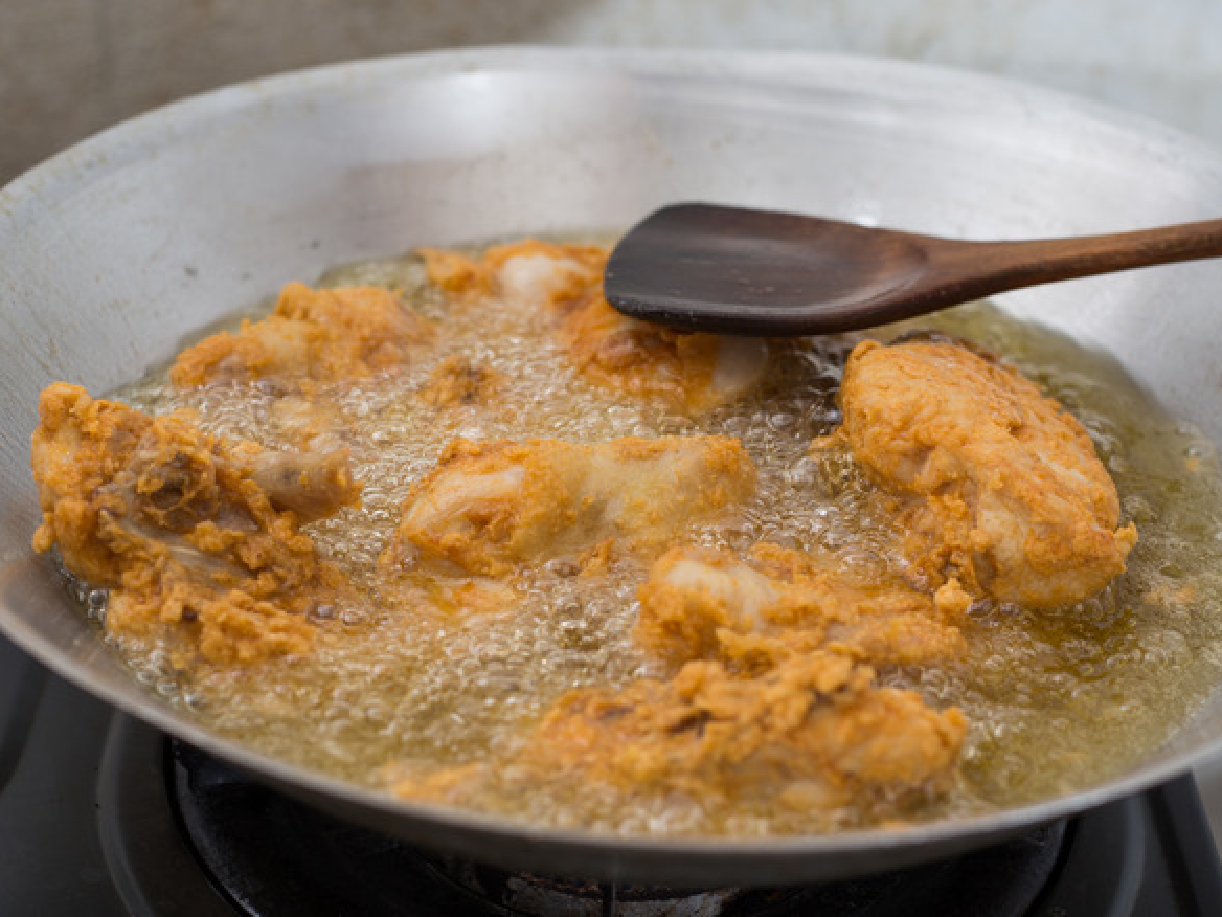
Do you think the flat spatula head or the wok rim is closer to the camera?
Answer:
the wok rim
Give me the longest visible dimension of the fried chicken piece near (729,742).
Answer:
115 mm or so.
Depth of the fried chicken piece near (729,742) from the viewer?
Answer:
About 347 mm from the camera.
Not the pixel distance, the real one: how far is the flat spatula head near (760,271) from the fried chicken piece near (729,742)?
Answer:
Somewhere around 185 mm.
